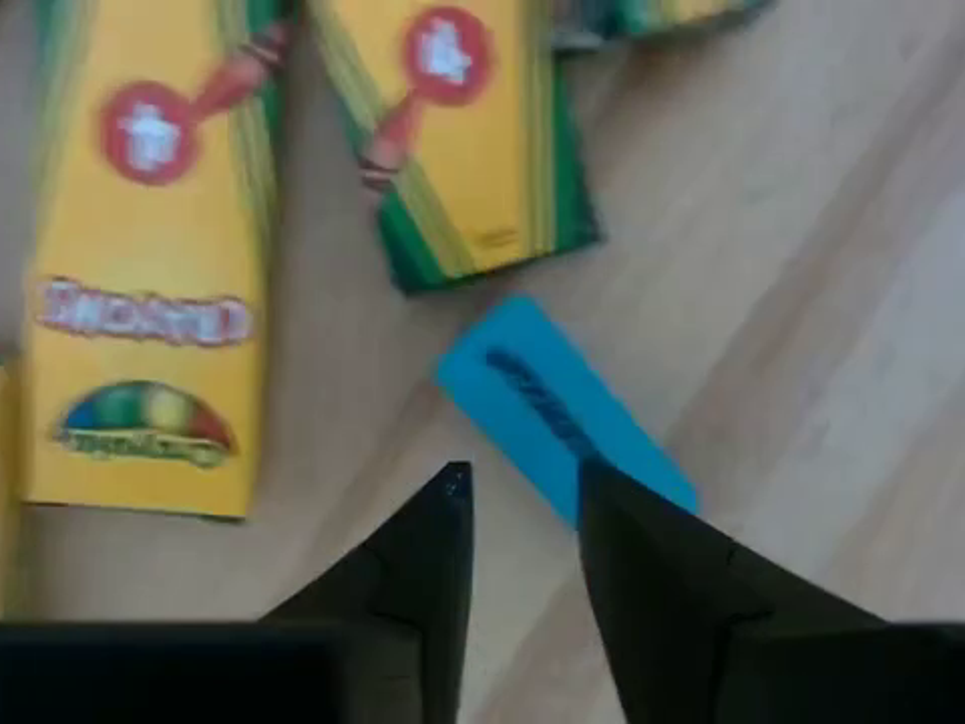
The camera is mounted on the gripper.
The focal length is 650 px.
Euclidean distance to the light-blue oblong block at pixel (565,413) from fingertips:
1.9 centimeters.
